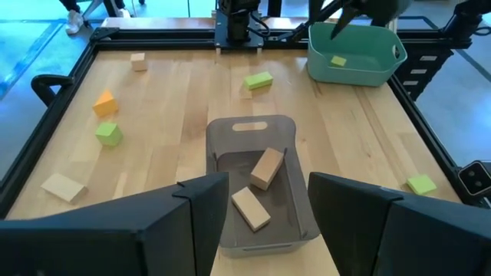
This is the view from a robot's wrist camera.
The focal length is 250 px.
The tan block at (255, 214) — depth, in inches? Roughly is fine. 14 inches
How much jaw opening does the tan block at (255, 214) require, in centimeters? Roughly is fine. 3 centimeters
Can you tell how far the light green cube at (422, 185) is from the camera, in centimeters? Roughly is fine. 40 centimeters
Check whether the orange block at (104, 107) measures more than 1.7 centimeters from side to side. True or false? true
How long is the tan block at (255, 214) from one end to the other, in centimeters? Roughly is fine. 6 centimeters
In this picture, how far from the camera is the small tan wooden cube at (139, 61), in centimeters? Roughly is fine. 59 centimeters
